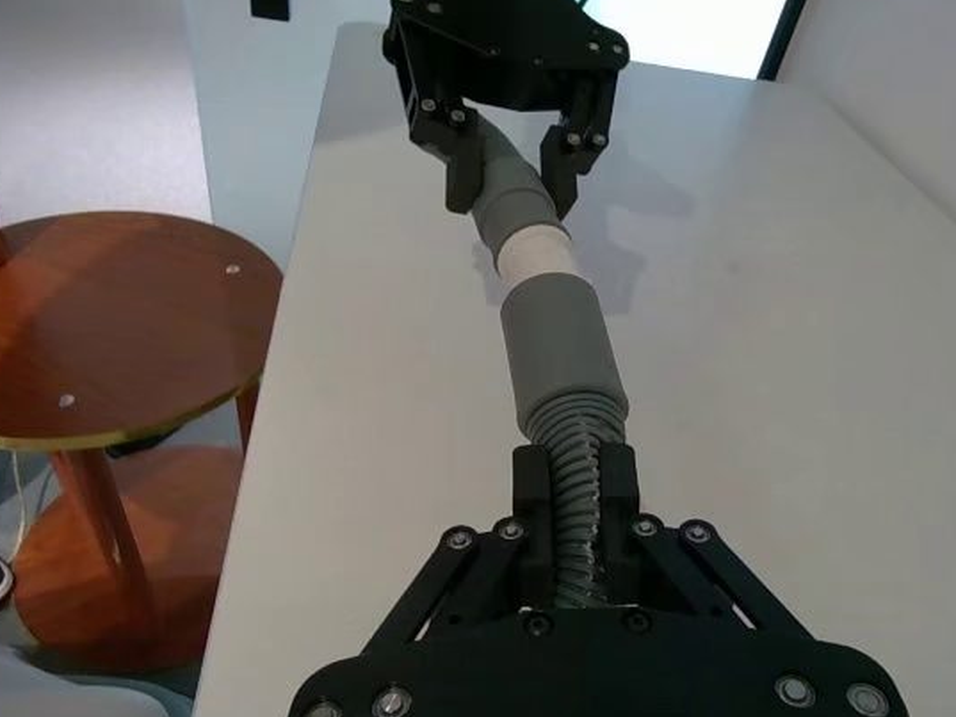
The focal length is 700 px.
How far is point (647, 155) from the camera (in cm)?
58.0
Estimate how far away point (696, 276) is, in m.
0.45
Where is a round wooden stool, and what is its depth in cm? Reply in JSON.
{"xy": [121, 324], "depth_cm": 82.4}
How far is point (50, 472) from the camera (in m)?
1.29
